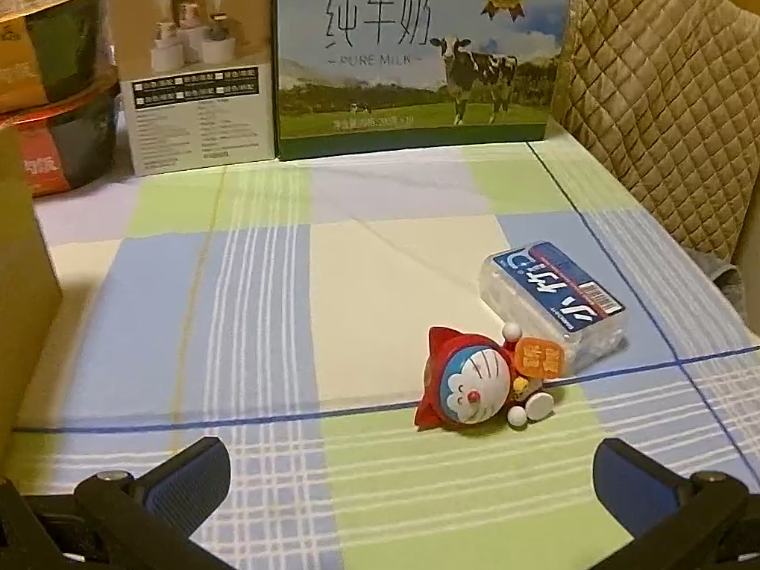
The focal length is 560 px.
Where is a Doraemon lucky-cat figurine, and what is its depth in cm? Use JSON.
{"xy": [477, 377], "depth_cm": 25.7}
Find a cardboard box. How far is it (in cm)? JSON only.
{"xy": [192, 31], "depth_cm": 38.1}
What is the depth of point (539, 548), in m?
0.227
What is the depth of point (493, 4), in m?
0.439
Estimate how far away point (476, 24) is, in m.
0.448
